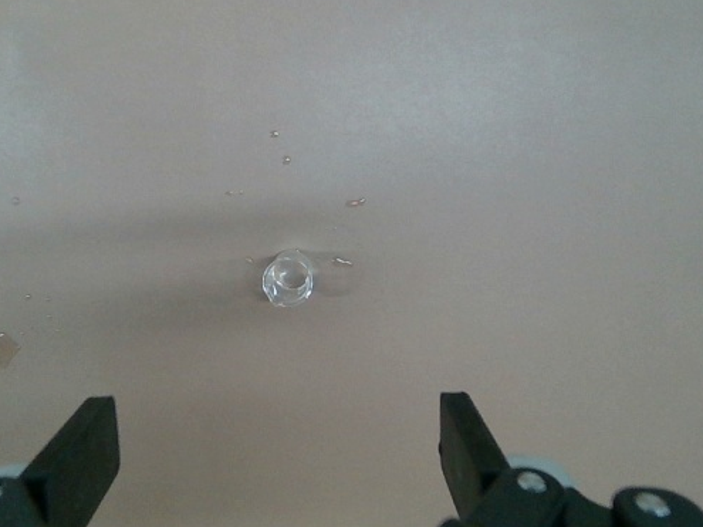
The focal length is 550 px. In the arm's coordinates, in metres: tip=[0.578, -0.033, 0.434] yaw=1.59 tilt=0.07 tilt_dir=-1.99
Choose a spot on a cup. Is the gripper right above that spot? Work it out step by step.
Cup: pixel (286, 279)
Where the gripper would land: (329, 221)
Offset right in the image ~ -0.049 m
Offset up in the image ~ -0.064 m
Image right, in the arm's axes = (cos(yaw), sin(yaw)) = (cos(1.59), sin(1.59)) = (-0.019, 1.000)
Image up, in the arm's axes = (-sin(yaw), cos(yaw)) = (-1.000, -0.019)
Move = offset right * image right + offset up * image up = -0.049 * (-0.019, 1.000) + (-0.064) * (-1.000, -0.019) = (0.065, -0.048) m
Target = tip + move = (0.578, -0.033) + (0.065, -0.048) = (0.643, -0.081) m
Distance to move = sqrt(0.065**2 + (-0.048)**2) = 0.081 m
Lined up (within 0.02 m)? 0.081 >= 0.02, so no
